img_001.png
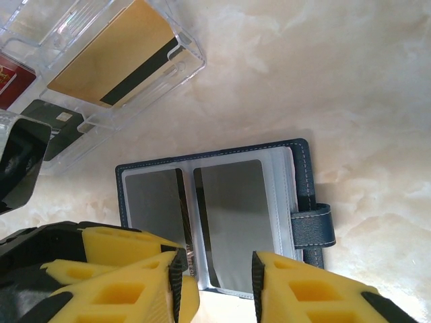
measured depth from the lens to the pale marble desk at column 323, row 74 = 159 millimetres
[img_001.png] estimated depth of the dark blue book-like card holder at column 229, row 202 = 176 millimetres
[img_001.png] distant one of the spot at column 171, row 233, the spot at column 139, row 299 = The spot at column 171, row 233
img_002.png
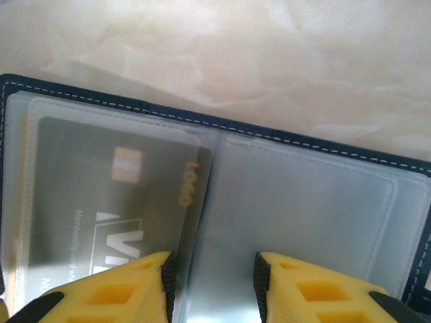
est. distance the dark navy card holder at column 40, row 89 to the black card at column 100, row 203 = 47 millimetres
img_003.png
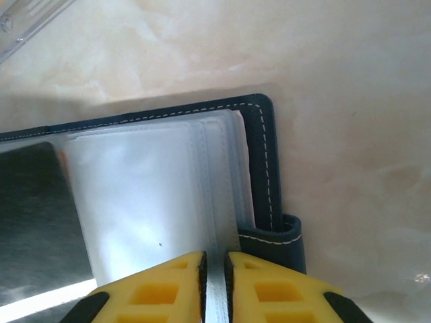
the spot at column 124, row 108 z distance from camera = 108 millimetres
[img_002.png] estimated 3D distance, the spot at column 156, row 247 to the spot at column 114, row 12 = 83 millimetres
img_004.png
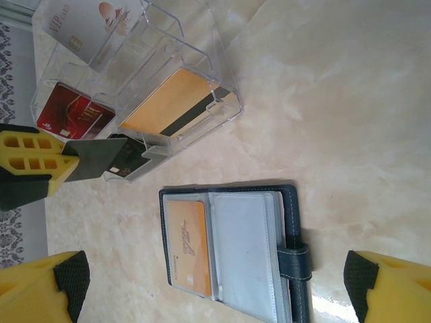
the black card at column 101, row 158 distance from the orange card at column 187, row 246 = 120 millimetres
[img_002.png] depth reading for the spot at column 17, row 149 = 94 millimetres
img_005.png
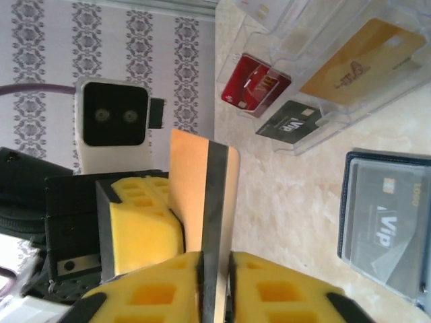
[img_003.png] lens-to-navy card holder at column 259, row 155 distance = 85 millimetres
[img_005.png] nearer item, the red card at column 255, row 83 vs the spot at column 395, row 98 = The spot at column 395, row 98
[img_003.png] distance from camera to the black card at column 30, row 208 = 127 millimetres
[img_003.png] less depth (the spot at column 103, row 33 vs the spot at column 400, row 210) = The spot at column 400, row 210
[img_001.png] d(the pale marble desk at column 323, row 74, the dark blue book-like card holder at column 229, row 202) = 99 millimetres
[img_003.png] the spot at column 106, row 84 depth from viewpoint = 109 millimetres
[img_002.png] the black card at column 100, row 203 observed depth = 92 millimetres
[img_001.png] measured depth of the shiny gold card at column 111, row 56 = 177 millimetres
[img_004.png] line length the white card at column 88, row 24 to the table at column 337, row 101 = 188 millimetres
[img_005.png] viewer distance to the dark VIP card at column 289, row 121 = 289 millimetres
